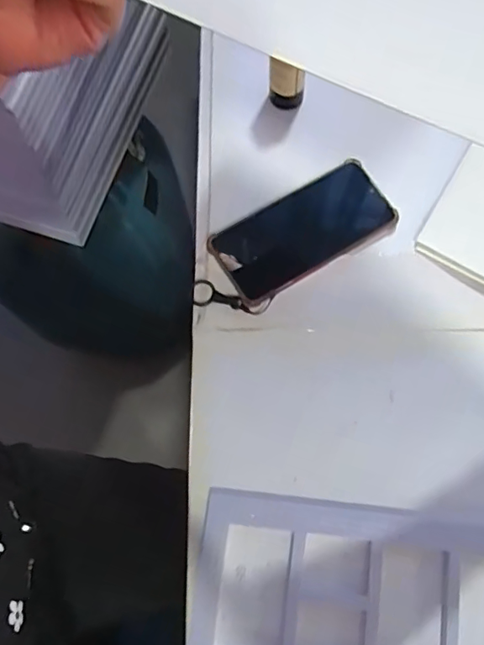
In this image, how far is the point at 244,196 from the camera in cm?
54.0

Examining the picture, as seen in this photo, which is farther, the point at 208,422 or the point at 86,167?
the point at 86,167

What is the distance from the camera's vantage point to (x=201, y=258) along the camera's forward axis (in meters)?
0.496

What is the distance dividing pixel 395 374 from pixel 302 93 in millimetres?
298

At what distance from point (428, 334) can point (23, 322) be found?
0.911 meters

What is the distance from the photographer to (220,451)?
0.415 meters

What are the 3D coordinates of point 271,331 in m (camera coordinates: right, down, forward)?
(0.029, 0.015, 0.457)

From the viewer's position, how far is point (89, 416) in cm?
111.5

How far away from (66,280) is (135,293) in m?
0.126

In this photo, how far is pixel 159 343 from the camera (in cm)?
105.5

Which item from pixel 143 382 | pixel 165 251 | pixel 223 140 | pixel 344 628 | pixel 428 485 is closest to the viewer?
pixel 344 628

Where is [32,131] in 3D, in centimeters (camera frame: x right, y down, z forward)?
(-21.0, -17.9, 57.9)

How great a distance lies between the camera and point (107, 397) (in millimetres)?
1130

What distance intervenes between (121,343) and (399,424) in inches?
30.35

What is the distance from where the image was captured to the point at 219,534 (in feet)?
1.232

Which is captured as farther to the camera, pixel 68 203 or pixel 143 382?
pixel 143 382

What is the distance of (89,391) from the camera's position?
1130 mm

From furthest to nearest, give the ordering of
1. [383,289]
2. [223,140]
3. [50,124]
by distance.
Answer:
1. [50,124]
2. [223,140]
3. [383,289]

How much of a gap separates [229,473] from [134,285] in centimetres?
62.0

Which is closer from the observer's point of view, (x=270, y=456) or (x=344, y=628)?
(x=344, y=628)

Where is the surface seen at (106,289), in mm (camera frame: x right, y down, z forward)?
(-251, -44, 983)

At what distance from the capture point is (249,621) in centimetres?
34.6

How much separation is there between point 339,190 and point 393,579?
0.358m
